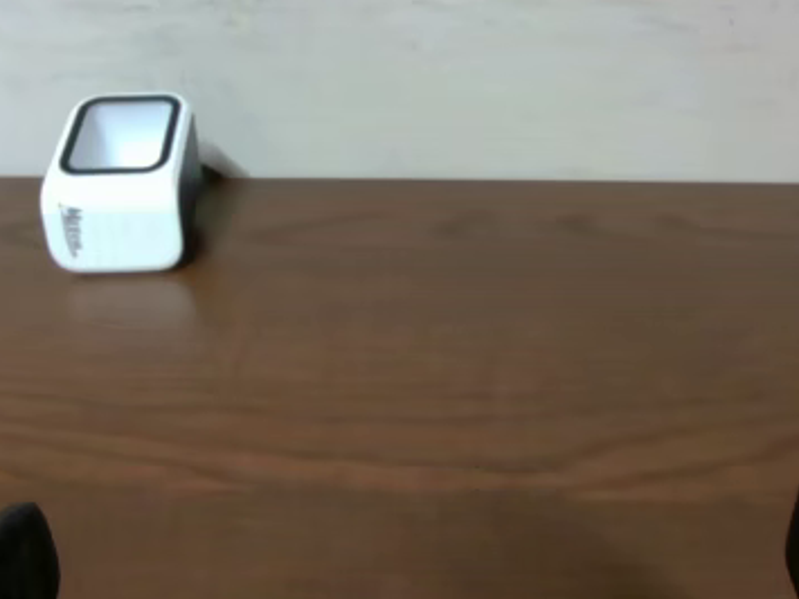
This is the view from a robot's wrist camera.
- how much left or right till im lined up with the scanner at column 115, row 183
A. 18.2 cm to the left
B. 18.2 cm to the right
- A.
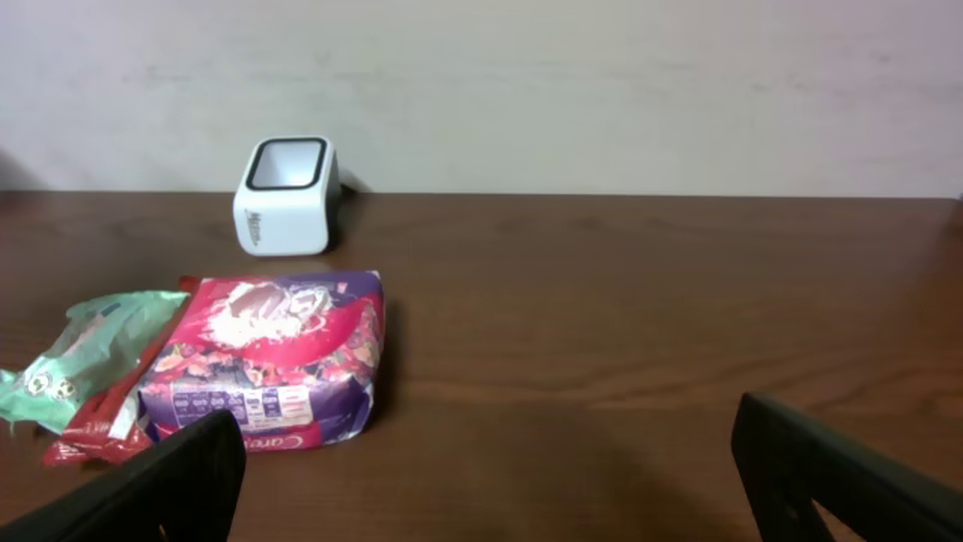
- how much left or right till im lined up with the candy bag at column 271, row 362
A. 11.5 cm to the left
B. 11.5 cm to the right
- A.
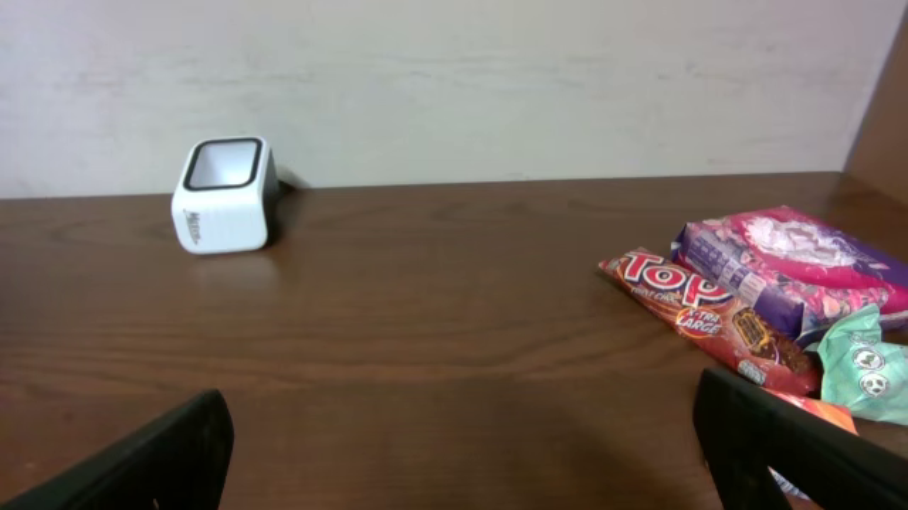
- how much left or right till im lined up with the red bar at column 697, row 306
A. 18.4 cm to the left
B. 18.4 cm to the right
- B.
